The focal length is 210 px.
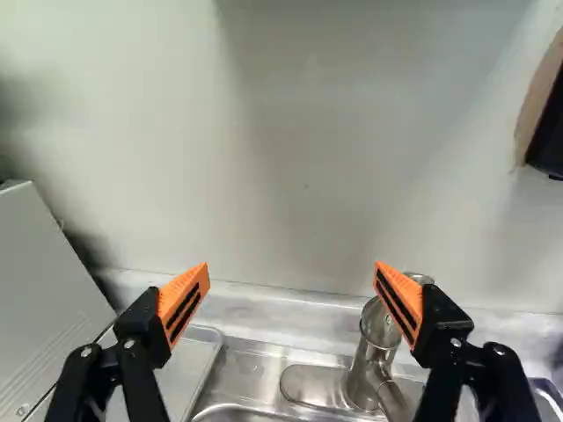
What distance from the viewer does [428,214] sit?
0.925 feet

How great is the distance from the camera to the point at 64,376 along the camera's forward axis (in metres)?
0.09

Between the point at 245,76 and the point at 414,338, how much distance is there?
0.29 m

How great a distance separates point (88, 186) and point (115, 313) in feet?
0.83

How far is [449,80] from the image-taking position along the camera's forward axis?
209mm

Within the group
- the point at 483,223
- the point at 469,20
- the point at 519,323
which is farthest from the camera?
the point at 519,323

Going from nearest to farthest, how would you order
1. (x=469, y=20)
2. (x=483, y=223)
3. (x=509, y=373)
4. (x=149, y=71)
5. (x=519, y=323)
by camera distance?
(x=509, y=373), (x=469, y=20), (x=149, y=71), (x=483, y=223), (x=519, y=323)

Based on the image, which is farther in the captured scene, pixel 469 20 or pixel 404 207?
pixel 404 207

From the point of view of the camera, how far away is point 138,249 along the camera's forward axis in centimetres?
40.8

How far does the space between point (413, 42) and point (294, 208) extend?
0.22 meters

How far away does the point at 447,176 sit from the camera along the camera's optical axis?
254 mm

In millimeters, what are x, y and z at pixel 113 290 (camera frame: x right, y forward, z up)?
(-377, 441, -153)

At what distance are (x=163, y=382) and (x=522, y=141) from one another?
1.971 ft

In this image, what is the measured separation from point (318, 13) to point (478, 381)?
0.30 metres

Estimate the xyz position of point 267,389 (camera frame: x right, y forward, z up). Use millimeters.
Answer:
(-35, 336, -276)

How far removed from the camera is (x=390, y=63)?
0.21 m

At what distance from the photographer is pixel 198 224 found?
0.35 m

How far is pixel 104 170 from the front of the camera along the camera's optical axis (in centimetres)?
33.1

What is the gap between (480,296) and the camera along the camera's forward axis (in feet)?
1.09

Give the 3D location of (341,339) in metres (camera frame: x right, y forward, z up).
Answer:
(0.097, 0.391, -0.226)

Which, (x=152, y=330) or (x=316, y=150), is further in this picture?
(x=316, y=150)

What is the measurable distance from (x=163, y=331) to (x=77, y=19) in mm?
367
